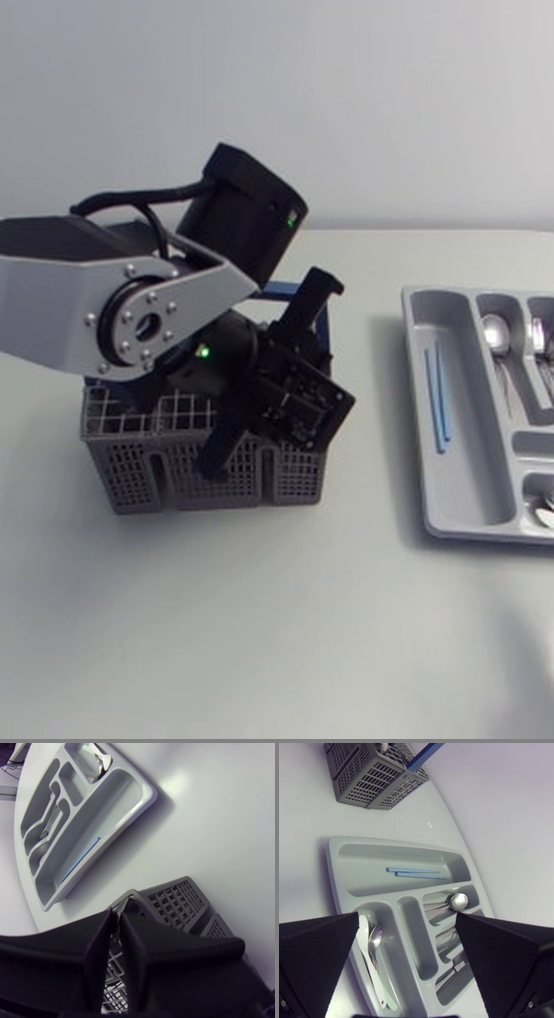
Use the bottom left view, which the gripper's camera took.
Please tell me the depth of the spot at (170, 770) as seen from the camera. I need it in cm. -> 20.4 cm.
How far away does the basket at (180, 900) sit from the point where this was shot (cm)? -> It's about 16.1 cm away.
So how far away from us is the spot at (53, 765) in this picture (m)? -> It's roughly 0.308 m from the lens.
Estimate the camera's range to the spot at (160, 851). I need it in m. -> Somewhere near 0.237 m.
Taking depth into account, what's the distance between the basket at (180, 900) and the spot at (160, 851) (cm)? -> Approximately 9.6 cm.
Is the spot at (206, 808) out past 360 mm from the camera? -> no
